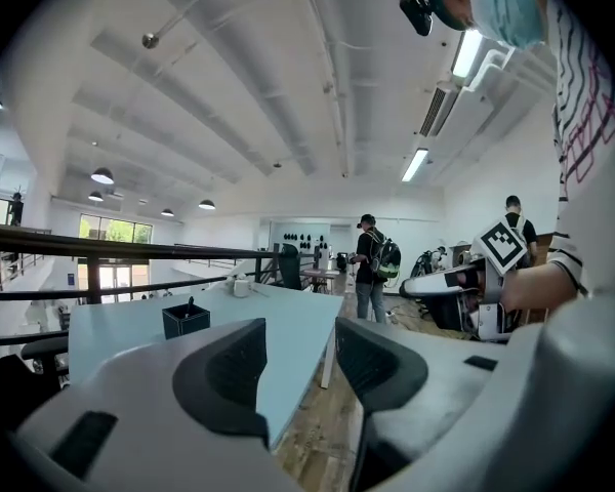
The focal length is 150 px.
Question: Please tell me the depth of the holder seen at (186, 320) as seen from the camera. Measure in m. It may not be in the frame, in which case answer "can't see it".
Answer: ~0.3 meters

